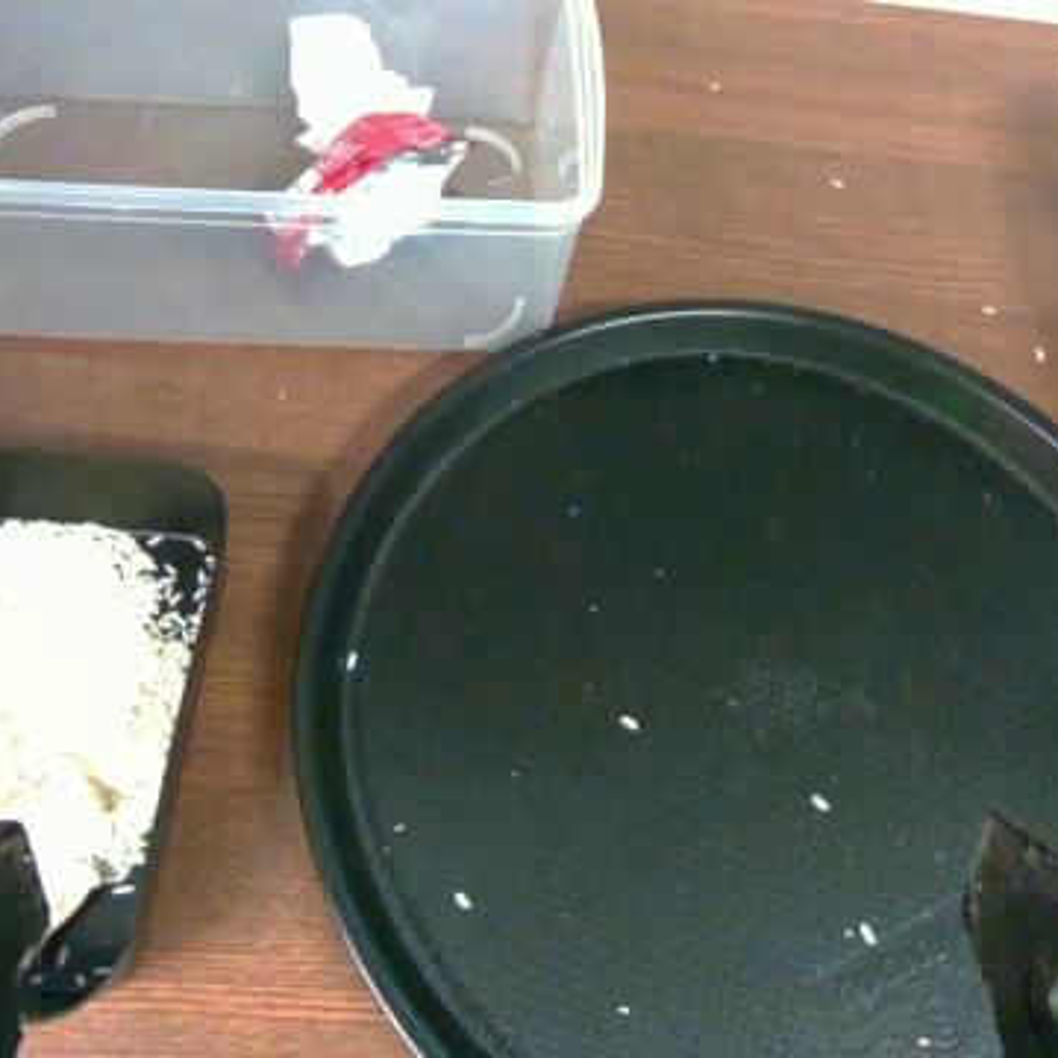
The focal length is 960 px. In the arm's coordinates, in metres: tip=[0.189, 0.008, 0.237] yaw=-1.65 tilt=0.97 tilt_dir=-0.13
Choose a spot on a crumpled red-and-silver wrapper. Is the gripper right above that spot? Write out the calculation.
Crumpled red-and-silver wrapper: at (365, 154)
Spot straight below the gripper: (454, 999)
Error right in the image: about -0.055 m
Error up in the image: about 0.347 m
Image right, in the arm's axes = (cos(yaw), sin(yaw)) = (cos(-1.65), sin(-1.65)) = (-0.079, -0.997)
Image up, in the arm's axes = (-sin(yaw), cos(yaw)) = (0.997, -0.079)
Move = error right * image right + error up * image up = -0.055 * (-0.079, -0.997) + 0.347 * (0.997, -0.079) = (0.350, 0.027) m
New position = tip + move = (0.189, 0.008) + (0.350, 0.027) = (0.539, 0.035) m
Length of the move = sqrt(0.350^2 + 0.027^2) = 0.351 m
Lined up (within 0.02 m)? 0.351 >= 0.02, so no
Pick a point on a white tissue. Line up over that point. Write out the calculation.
White tissue: at (342, 60)
Spot straight below the gripper: (454, 999)
Error right in the image: about -0.069 m
Error up in the image: about 0.394 m
Image right, in the arm's axes = (cos(yaw), sin(yaw)) = (cos(-1.65), sin(-1.65)) = (-0.079, -0.997)
Image up, in the arm's axes = (-sin(yaw), cos(yaw)) = (0.997, -0.079)
Move = error right * image right + error up * image up = -0.069 * (-0.079, -0.997) + 0.394 * (0.997, -0.079) = (0.398, 0.038) m
New position = tip + move = (0.189, 0.008) + (0.398, 0.038) = (0.587, 0.046) m
Length of the move = sqrt(0.398^2 + 0.038^2) = 0.400 m
Already lined up (within 0.02 m)? 0.400 >= 0.02, so no
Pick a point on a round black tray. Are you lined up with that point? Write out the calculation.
Round black tray: at (806, 648)
Spot straight below the gripper: (454, 999)
Error right in the image: about 0.134 m
Error up in the image: about 0.127 m
Image right, in the arm's axes = (cos(yaw), sin(yaw)) = (cos(-1.65), sin(-1.65)) = (-0.079, -0.997)
Image up, in the arm's axes = (-sin(yaw), cos(yaw)) = (0.997, -0.079)
Move = error right * image right + error up * image up = 0.134 * (-0.079, -0.997) + 0.127 * (0.997, -0.079) = (0.116, -0.144) m
New position = tip + move = (0.189, 0.008) + (0.116, -0.144) = (0.305, -0.136) m
Length of the move = sqrt(0.116^2 + (-0.144)^2) = 0.185 m
Lined up (within 0.02 m)? 0.185 >= 0.02, so no
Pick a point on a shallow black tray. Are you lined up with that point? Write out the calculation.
Shallow black tray: at (145, 492)
Spot straight below the gripper: (454, 999)
Error right in the image: about -0.128 m
Error up in the image: about 0.177 m
Image right, in the arm's axes = (cos(yaw), sin(yaw)) = (cos(-1.65), sin(-1.65)) = (-0.079, -0.997)
Image up, in the arm's axes = (-sin(yaw), cos(yaw)) = (0.997, -0.079)
Move = error right * image right + error up * image up = -0.128 * (-0.079, -0.997) + 0.177 * (0.997, -0.079) = (0.187, 0.114) m
New position = tip + move = (0.189, 0.008) + (0.187, 0.114) = (0.376, 0.122) m
Length of the move = sqrt(0.187^2 + 0.114^2) = 0.219 m
Lined up (within 0.02 m)? 0.219 >= 0.02, so no
